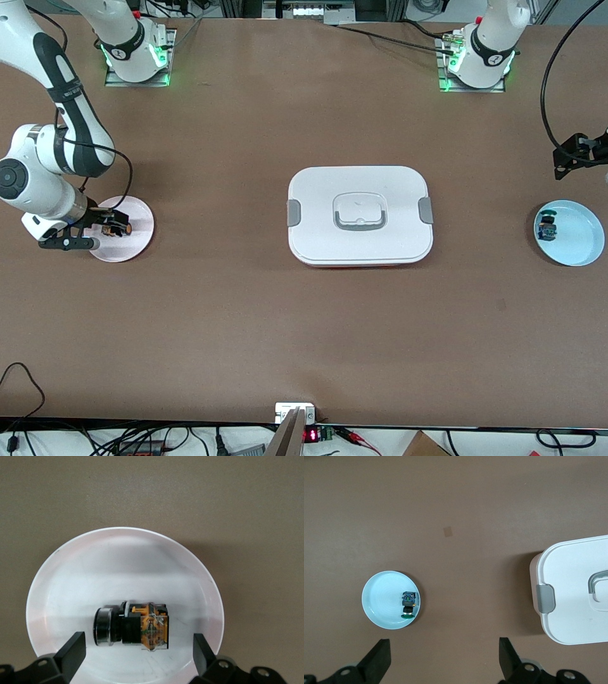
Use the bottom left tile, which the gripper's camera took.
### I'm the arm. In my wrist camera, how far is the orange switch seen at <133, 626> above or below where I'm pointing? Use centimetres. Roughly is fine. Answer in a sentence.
I'd say 1 centimeter up.

